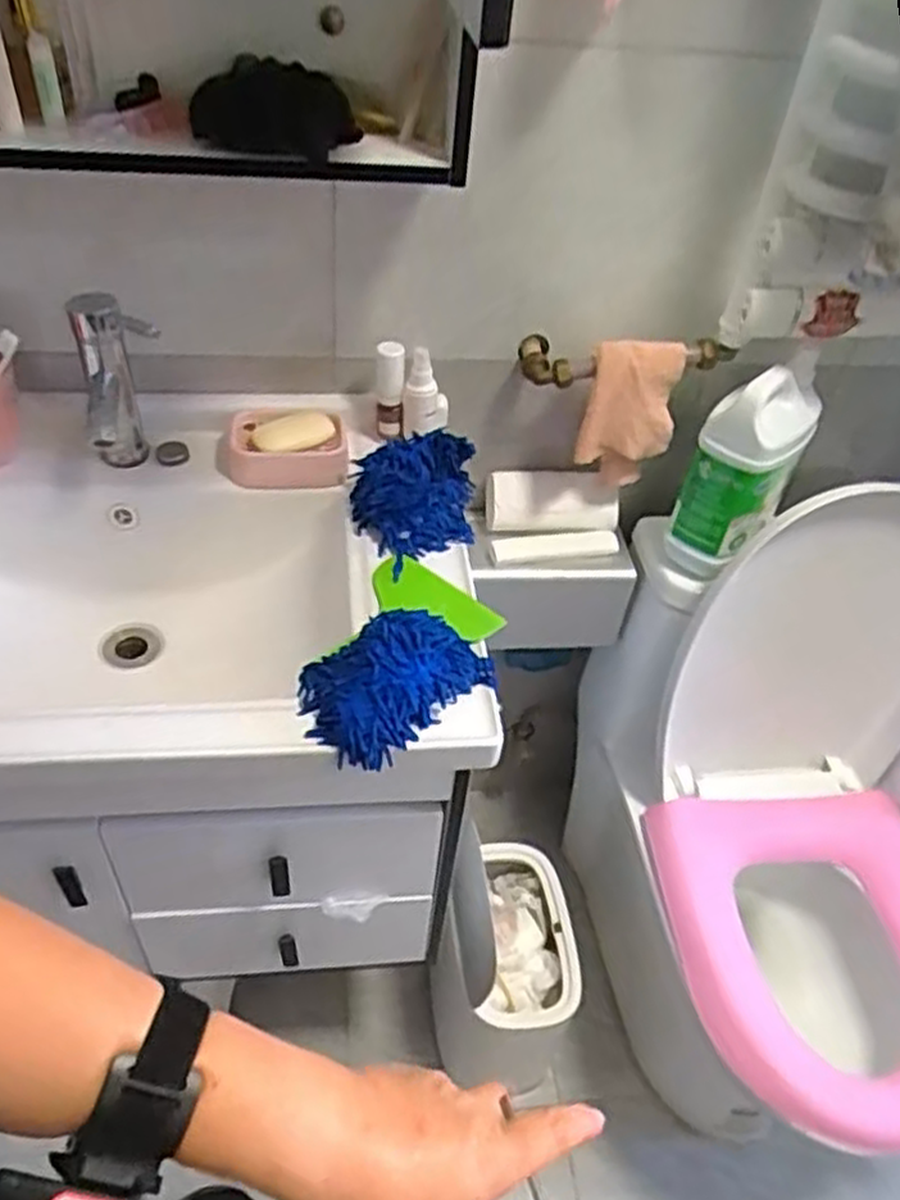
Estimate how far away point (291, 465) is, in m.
0.92
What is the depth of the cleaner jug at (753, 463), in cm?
95.7
